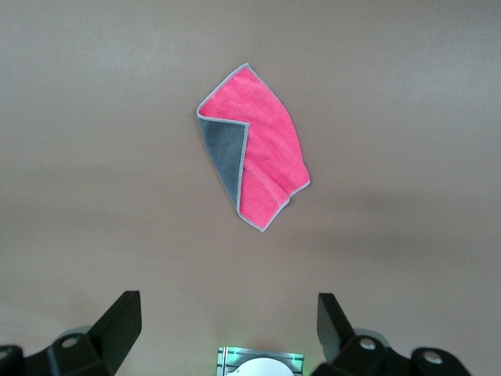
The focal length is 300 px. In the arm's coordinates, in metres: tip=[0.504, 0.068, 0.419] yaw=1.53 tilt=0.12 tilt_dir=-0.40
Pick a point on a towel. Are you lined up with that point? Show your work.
Towel: pixel (251, 141)
Spot straight below the gripper: (253, 169)
Offset right in the picture ~ -0.004 m
Offset up in the picture ~ 0.053 m
Picture right, in the arm's axes = (cos(yaw), sin(yaw)) = (cos(1.53), sin(1.53)) = (0.041, 0.999)
Picture up, in the arm's axes = (-sin(yaw), cos(yaw)) = (-0.999, 0.041)
Move = offset right * picture right + offset up * picture up = -0.004 * (0.041, 0.999) + 0.053 * (-0.999, 0.041) = (-0.053, -0.002) m
New position = tip + move = (0.504, 0.068) + (-0.053, -0.002) = (0.451, 0.066) m
Distance to move = sqrt((-0.053)**2 + (-0.002)**2) = 0.053 m
Lined up (within 0.02 m)? 0.053 >= 0.02, so no
